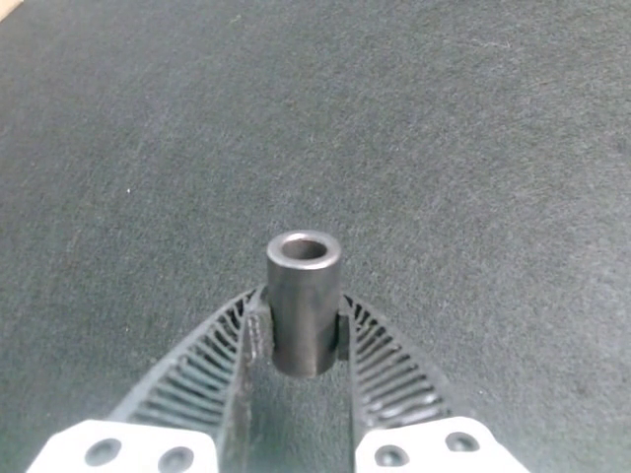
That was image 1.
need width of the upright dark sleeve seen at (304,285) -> ~0.7 in.
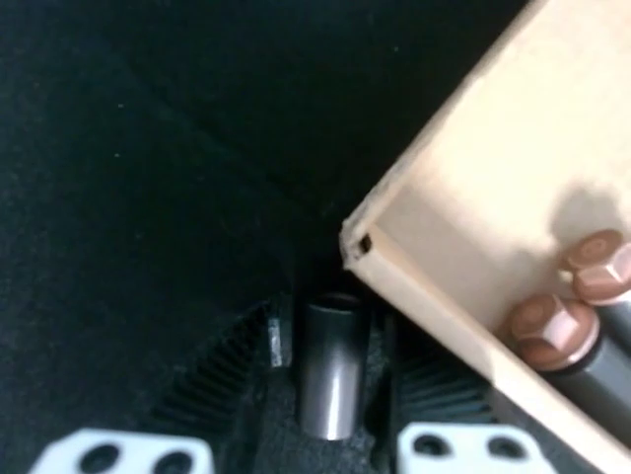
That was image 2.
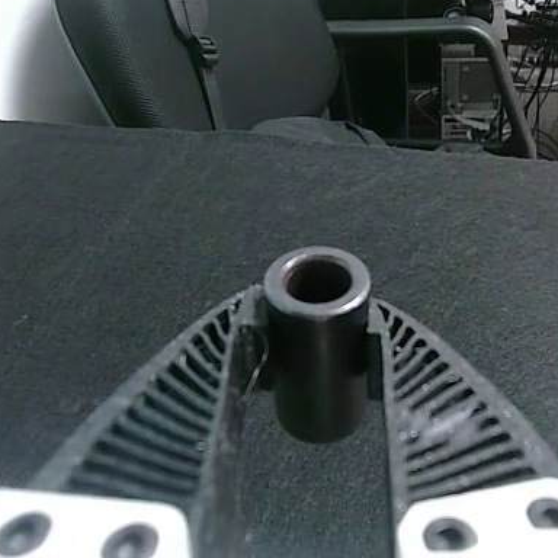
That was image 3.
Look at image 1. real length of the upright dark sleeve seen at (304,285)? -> ~1.6 in.
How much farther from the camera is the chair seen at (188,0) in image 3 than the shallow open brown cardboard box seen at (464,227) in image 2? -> 25.6 in.
